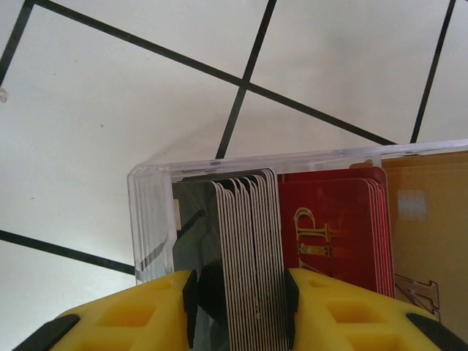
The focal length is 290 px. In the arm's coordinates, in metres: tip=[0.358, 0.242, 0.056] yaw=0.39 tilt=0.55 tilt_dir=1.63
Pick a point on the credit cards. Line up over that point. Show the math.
Credit cards: at (245, 219)
Where the gripper would land: (240, 285)
Error right in the image ≈ -0.001 m
Error up in the image ≈ 0.022 m
Image right, in the arm's axes = (cos(yaw), sin(yaw)) = (cos(0.39), sin(0.39)) = (0.925, 0.380)
Image up, in the arm's axes = (-sin(yaw), cos(yaw)) = (-0.380, 0.925)
Move = error right × image right + error up × image up = -0.001 × (0.925, 0.380) + 0.022 × (-0.380, 0.925) = (-0.009, 0.020) m
Target = tip + move = (0.358, 0.242) + (-0.009, 0.020) = (0.349, 0.262) m
Distance to move = √((-0.009)² + 0.020²) = 0.022 m
Lined up before moving (within 0.02 m)? 0.022 ≥ 0.02, so no
